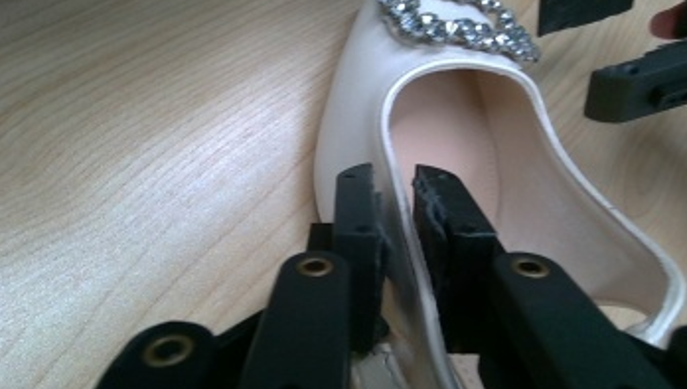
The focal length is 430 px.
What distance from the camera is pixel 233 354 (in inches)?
2.55

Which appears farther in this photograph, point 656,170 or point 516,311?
point 656,170

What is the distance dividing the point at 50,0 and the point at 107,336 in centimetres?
10.3

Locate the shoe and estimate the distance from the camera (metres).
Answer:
(445,115), 0.144 metres

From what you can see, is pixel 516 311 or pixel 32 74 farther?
pixel 32 74

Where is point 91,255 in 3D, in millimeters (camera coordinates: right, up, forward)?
(-67, -16, 114)

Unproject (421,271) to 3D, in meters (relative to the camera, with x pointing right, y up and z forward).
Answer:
(0.015, -0.015, 0.084)

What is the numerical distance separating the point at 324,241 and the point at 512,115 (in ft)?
0.275

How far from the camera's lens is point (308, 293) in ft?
0.214

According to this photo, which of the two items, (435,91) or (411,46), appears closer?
(411,46)

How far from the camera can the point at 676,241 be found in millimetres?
223

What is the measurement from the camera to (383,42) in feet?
0.404

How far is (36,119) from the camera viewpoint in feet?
0.393

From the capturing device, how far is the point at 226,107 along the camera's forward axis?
5.68 inches

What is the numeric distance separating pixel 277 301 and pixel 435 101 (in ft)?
0.329

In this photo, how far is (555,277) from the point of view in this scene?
65mm

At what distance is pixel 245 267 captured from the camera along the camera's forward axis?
5.10 inches

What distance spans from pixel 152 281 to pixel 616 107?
15.7 centimetres
